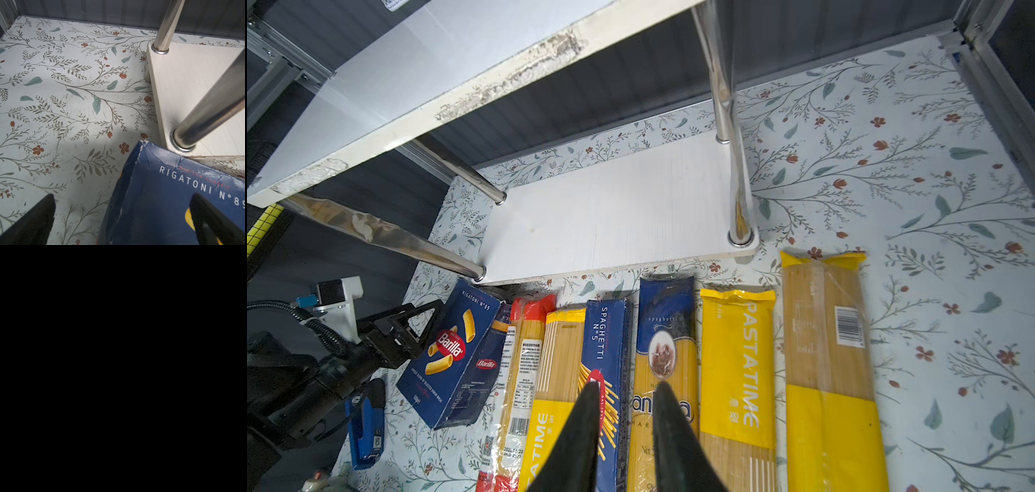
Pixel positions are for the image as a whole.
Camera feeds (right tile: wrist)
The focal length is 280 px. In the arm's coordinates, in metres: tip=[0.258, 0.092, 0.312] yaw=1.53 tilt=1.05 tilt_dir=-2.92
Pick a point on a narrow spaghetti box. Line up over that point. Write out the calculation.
Narrow spaghetti box: at (604, 337)
Where the gripper would land: (722, 405)
Error right in the picture ~ -0.146 m
Error up in the picture ~ 0.081 m
Picture right, in the arm's axes = (cos(yaw), sin(yaw)) = (cos(1.53), sin(1.53)) = (0.041, 0.999)
Picture up, in the arm's axes = (-sin(yaw), cos(yaw)) = (-0.999, 0.041)
Move = error right * picture right + error up * picture up = -0.146 * (0.041, 0.999) + 0.081 * (-0.999, 0.041) = (-0.087, -0.143) m
Goal = tip + move = (0.258, 0.092) + (-0.087, -0.143) = (0.171, -0.051) m
Length of the move = sqrt((-0.087)**2 + (-0.143)**2) = 0.167 m
Already lined up (within 0.02 m)? 0.167 >= 0.02, so no
